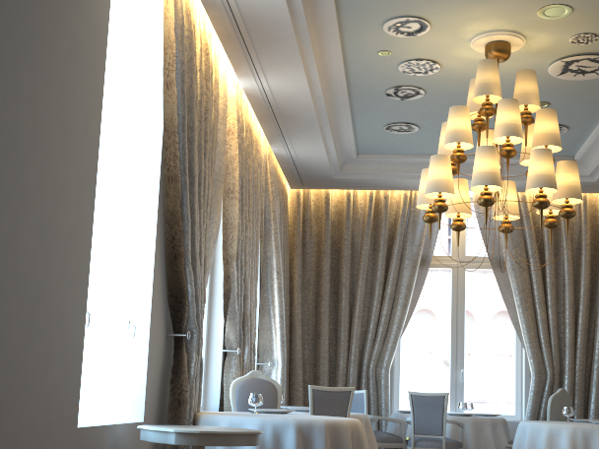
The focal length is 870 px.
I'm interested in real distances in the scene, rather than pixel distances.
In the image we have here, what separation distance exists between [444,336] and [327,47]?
1202 cm

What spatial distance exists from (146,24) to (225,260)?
2937mm

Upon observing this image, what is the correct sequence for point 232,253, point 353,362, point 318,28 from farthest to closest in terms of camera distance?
1. point 353,362
2. point 232,253
3. point 318,28

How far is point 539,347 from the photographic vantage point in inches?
481

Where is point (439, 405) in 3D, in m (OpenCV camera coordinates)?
(1.62, 2.08, 9.99)

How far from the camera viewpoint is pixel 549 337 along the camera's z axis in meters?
12.3

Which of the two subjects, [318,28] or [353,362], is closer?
[318,28]

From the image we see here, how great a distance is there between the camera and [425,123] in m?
10.6

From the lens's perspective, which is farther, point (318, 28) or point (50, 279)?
point (318, 28)

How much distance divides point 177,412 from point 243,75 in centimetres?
348

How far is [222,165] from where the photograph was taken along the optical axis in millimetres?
8308

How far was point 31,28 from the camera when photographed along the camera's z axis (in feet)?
14.1

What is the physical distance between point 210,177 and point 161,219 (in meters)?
1.03

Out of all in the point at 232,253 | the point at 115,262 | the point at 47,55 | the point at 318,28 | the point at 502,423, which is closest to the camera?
the point at 47,55

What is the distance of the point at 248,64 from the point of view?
828 cm

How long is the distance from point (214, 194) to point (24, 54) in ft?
13.2

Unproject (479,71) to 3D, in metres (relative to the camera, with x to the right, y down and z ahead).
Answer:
(1.60, -1.36, 7.83)

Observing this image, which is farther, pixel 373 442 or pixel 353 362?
pixel 353 362

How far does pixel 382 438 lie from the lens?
35.2ft

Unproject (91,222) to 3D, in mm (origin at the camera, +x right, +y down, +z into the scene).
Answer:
(-1234, -14, 5167)

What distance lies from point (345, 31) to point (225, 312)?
10.3 feet

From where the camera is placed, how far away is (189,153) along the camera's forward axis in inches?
274

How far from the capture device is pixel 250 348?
31.1ft
